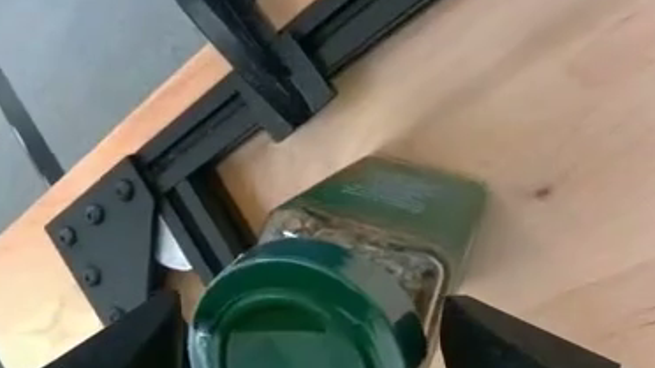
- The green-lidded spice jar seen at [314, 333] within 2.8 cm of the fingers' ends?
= yep
